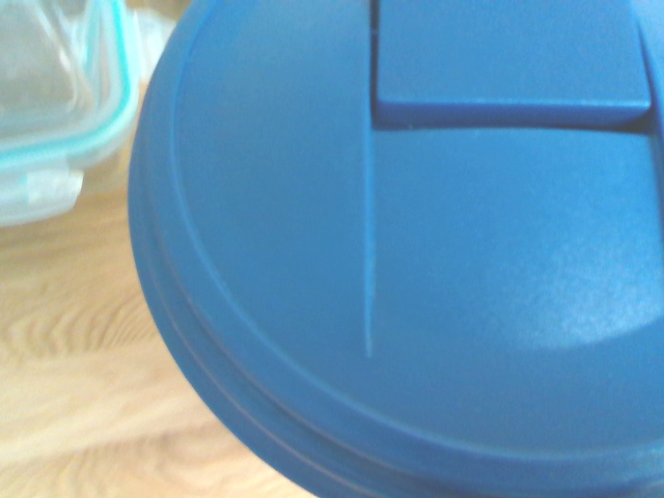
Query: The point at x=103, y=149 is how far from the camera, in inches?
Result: Depth: 12.6 in.
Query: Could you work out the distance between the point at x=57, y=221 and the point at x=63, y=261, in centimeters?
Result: About 2.7 cm apart.
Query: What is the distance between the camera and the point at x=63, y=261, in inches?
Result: Somewhere near 14.0 in.
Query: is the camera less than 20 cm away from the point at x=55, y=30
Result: nope
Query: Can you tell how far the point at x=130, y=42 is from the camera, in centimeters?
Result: That's 33.8 cm.
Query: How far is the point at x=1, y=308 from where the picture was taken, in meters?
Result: 0.343 m from the camera.
